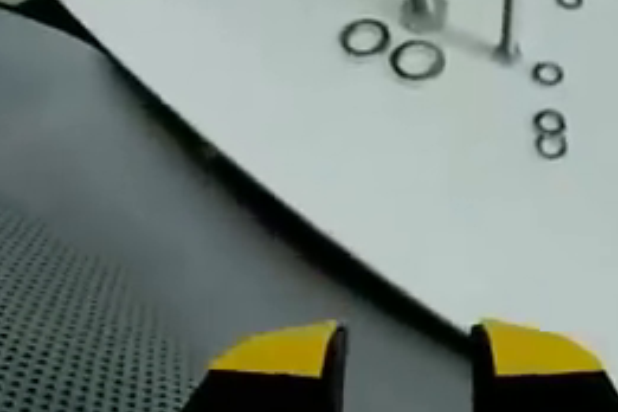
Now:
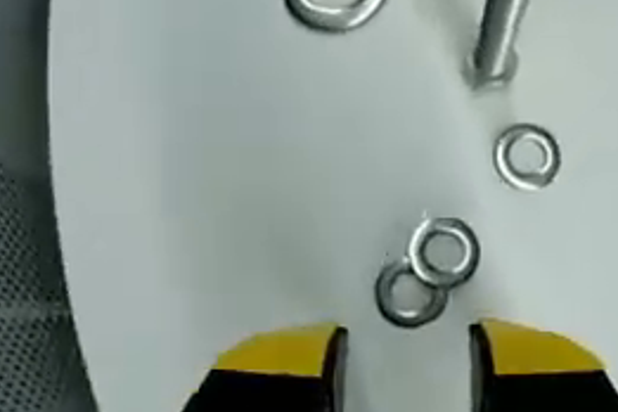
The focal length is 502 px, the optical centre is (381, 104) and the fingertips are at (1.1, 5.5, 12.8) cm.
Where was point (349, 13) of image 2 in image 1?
[434, 67]
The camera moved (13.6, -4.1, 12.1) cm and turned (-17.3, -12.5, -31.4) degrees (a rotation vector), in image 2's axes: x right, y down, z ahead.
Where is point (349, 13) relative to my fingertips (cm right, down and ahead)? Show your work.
Match in image 1: (434, 67)
Lens distortion: small
Without the rotation = (434, 67) rotated by (17.3, 12.5, 31.4) degrees = (608, -22)
Disparity in x = 608 - 349 = 259 px
Pixels from centre = 608 - 381 = 227 px
Depth = (focal length * move right - pixels from centre * move ahead) / disparity = (502 * 13.6 - 227 * 12.1) / 259 = (6827.2 - 2746.7) / 259 = 4080.5 / 259 = 15.8 cm
Right of the camera = (x - centre x) * depth / focal length = (349 - 381) * 15.8 / 502 = -1.0 cm
Down from the camera = (y - centre y) * depth / focal length = (13 - 104) * 15.8 / 502 = -2.9 cm
From the fingertips = (right, down, depth) - fingertips = (-1.0, -2.9, 15.8) - (1.1, 5.5, 12.8) = (-2.1, -8.4, 3.0) cm
Would the fingertips close on that exact spot? no
